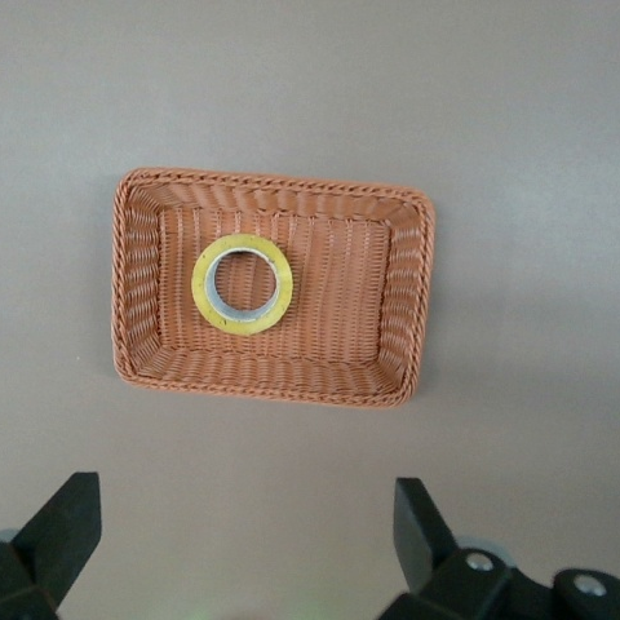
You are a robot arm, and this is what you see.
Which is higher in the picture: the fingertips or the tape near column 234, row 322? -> In the picture, the tape near column 234, row 322 appears higher than the fingertips.
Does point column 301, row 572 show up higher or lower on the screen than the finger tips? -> In the photo, point column 301, row 572 appears lower than the finger tips.
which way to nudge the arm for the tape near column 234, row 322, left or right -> Measured against the claw, the tape near column 234, row 322 lies left.
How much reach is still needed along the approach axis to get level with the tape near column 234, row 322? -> For the fingertips to be even with the tape near column 234, row 322, the arm must advance 406 millimeters.
